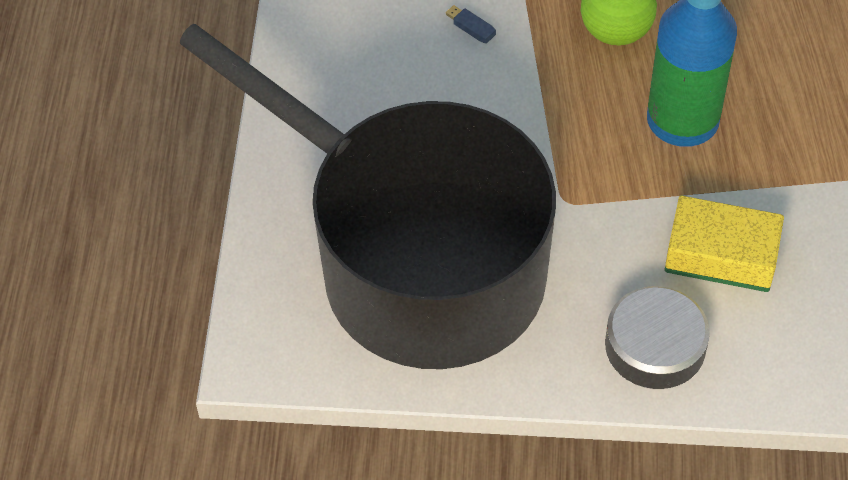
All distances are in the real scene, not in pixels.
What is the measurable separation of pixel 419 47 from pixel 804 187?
0.384 metres

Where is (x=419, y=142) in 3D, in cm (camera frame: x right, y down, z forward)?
(-0.4, -8.5, 158.5)

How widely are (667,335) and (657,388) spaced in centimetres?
4.5

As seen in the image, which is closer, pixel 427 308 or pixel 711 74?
pixel 427 308

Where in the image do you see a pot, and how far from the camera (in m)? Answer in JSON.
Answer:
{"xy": [420, 221], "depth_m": 1.611}

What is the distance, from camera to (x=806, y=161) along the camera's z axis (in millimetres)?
1645

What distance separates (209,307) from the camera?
232.2cm

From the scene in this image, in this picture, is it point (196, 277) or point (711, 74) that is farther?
point (196, 277)

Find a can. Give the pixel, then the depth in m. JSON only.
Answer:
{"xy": [657, 337], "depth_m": 1.504}

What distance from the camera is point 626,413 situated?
1.505m

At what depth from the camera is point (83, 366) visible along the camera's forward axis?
2276 mm

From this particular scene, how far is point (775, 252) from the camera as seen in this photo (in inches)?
60.91

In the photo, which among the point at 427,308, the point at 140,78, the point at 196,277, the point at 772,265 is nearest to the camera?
the point at 427,308

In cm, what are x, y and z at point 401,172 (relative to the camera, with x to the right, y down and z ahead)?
(-2.0, -6.0, 161.3)

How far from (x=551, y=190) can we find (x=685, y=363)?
7.08 inches

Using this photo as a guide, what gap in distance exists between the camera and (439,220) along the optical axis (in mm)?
1611

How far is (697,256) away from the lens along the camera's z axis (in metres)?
1.549

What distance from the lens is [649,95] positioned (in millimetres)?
1653

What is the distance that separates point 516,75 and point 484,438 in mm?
641
